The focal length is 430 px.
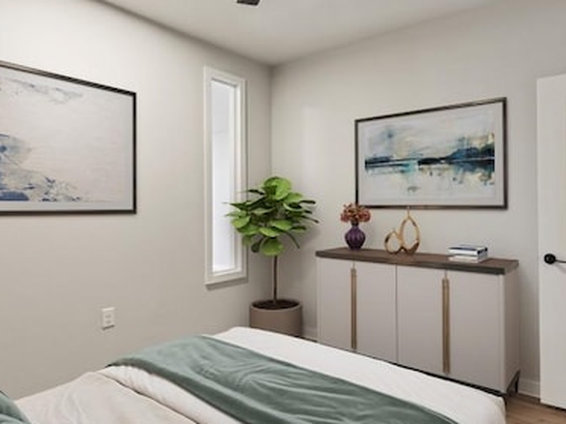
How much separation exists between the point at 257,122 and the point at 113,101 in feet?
4.76

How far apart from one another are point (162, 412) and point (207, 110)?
265cm

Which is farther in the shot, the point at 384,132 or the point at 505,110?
the point at 384,132

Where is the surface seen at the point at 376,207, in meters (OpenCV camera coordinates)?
(0.81, -0.04, 3.56)

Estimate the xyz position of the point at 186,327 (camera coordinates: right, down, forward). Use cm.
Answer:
(-75, 92, 350)

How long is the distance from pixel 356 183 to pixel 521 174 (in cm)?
134

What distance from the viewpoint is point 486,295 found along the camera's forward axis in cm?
257

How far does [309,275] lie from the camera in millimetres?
4035

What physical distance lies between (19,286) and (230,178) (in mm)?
1876

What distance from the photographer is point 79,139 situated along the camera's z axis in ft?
9.60

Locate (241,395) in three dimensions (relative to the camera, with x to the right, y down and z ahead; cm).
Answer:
(-14, 63, 149)

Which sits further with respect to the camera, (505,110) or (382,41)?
(382,41)

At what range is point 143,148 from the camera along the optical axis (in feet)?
10.7

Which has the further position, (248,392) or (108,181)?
(108,181)

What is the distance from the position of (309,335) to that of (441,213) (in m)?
1.72

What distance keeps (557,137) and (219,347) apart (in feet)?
7.45

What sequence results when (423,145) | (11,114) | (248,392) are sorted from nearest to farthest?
(248,392) < (11,114) < (423,145)

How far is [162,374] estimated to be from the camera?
172 centimetres

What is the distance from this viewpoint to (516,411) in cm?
252

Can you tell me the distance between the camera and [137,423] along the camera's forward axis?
1412mm

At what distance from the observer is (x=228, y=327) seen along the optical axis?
381cm

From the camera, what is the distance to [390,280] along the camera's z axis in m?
3.02

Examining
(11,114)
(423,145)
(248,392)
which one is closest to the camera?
(248,392)
